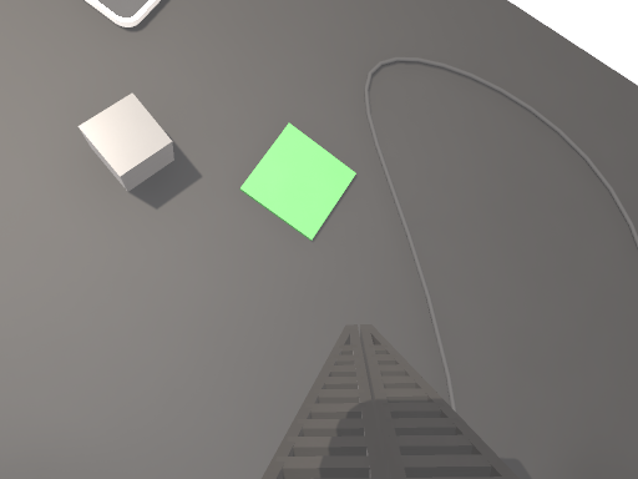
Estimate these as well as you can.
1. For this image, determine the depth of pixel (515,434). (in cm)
31.3 centimetres
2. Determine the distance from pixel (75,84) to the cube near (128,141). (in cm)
6.4 centimetres
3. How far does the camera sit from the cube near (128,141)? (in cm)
24.5 centimetres
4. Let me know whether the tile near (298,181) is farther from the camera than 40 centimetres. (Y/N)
N
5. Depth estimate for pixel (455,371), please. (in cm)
30.9 centimetres
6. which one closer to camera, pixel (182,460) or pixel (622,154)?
pixel (182,460)
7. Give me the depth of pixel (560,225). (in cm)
34.7 centimetres
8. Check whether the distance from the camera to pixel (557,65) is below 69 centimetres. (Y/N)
Y
